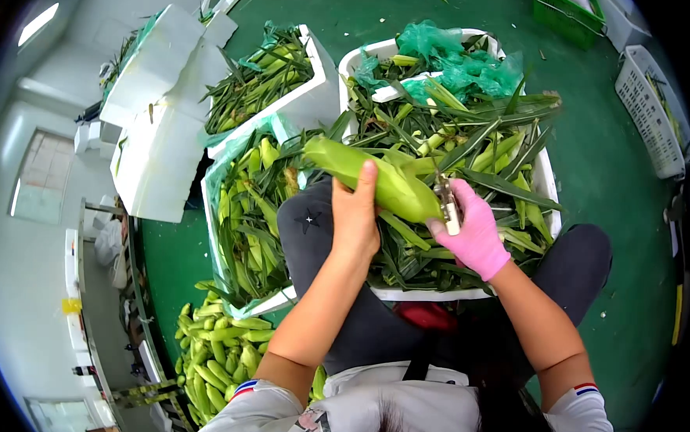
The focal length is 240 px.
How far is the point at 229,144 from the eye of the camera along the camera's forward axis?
2.555 feet

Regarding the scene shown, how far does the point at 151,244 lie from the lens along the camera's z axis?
164.3cm

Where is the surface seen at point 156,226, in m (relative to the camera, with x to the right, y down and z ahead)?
(-1.632, 0.087, 1.615)

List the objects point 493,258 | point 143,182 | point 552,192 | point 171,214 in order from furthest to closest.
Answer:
1. point 171,214
2. point 143,182
3. point 552,192
4. point 493,258

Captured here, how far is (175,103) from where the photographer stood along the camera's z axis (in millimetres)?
871

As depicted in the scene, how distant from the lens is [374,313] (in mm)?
427

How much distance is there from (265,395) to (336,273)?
0.18 m

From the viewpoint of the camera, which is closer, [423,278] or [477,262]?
[477,262]

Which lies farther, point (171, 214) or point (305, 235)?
point (171, 214)

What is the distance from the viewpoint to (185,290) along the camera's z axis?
54.46 inches

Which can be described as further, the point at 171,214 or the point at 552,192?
the point at 171,214

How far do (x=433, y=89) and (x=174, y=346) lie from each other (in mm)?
2302

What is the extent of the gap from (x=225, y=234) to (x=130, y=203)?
2.535 ft

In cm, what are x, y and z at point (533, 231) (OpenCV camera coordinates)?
(42.5, 3.3, 41.8)

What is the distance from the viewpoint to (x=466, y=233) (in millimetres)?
277

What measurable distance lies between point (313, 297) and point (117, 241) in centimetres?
269.3

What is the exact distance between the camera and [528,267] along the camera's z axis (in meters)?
0.38

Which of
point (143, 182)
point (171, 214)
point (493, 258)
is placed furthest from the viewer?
point (171, 214)

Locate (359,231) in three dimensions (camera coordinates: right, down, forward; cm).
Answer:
(1.7, 2.0, 29.8)

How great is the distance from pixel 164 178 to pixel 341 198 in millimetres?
1117

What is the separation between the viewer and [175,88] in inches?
32.97

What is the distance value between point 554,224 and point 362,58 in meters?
0.63

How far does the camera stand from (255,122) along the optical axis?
0.76 metres
